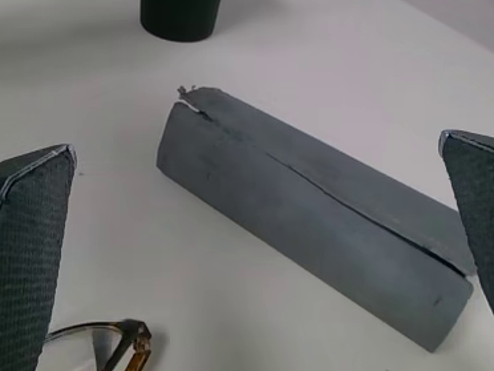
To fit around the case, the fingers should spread 54 mm.
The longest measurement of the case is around 148 mm.
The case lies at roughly 223 mm from the camera.
